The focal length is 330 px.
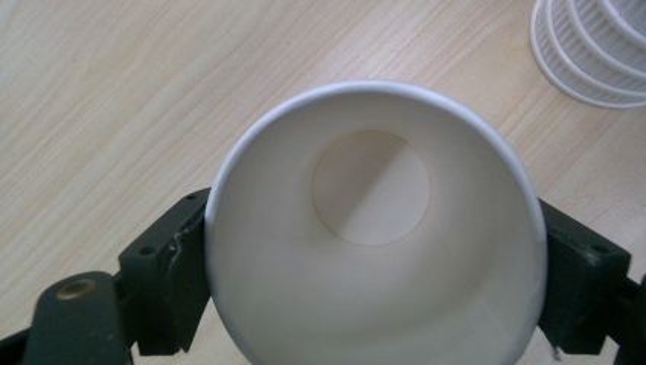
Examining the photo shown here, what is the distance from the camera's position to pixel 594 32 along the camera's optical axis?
131 mm

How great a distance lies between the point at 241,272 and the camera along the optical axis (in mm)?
82

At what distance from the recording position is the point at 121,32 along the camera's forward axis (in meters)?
0.199

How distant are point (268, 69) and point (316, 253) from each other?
0.388ft

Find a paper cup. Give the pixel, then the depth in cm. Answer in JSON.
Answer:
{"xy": [372, 228], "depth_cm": 12.7}

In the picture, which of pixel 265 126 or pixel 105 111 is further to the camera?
pixel 105 111

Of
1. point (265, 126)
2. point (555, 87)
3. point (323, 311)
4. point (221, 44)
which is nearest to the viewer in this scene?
point (265, 126)

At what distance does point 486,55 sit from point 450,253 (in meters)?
0.128

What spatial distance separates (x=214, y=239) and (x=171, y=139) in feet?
0.447

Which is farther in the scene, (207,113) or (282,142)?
(207,113)

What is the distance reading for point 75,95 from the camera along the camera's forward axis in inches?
7.81

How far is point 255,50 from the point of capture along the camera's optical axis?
0.187 meters

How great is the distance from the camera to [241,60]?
0.616 ft

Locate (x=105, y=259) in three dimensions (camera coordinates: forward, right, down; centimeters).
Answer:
(18.7, -12.4, 4.4)

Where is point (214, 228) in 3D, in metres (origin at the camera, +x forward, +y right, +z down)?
(0.073, -0.024, 0.010)

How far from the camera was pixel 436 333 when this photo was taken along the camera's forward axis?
0.262 ft

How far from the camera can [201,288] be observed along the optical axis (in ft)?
0.237

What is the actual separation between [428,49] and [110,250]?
0.687 feet
